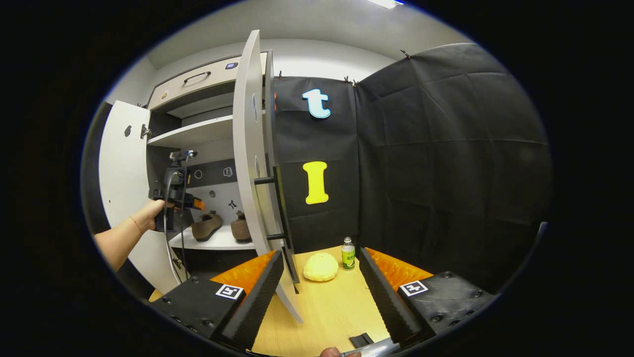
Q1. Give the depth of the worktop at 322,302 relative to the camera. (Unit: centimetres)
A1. ~47.7 cm.

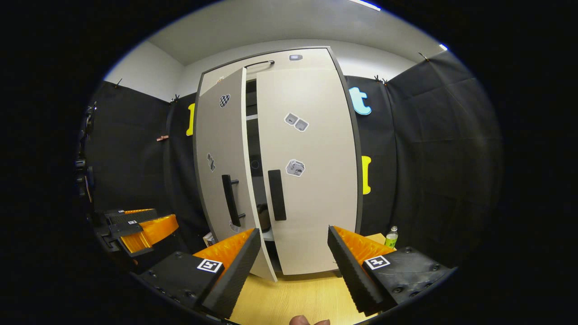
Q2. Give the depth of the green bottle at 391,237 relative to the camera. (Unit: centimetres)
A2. ~50.3 cm.

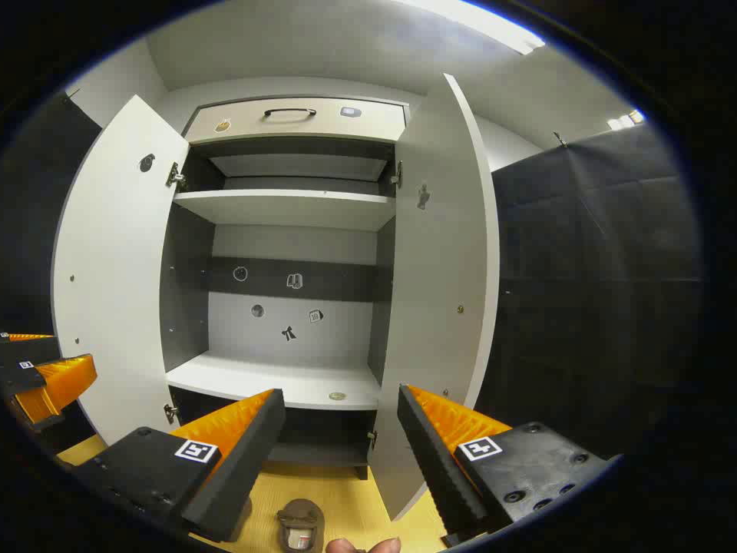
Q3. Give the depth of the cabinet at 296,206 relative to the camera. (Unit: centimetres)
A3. ~51.6 cm.

